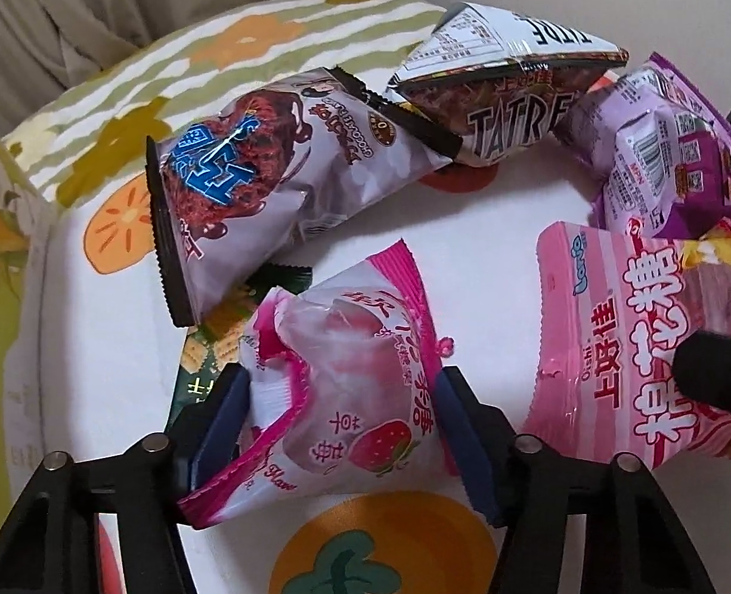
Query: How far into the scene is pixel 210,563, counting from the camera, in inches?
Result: approx. 4.2 inches
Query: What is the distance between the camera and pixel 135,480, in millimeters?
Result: approx. 57 millimeters
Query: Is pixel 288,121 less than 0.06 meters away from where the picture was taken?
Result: no
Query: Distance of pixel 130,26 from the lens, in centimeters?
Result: approx. 72.9 centimeters
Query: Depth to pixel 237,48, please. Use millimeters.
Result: approx. 709 millimeters
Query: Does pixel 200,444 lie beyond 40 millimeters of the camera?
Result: yes
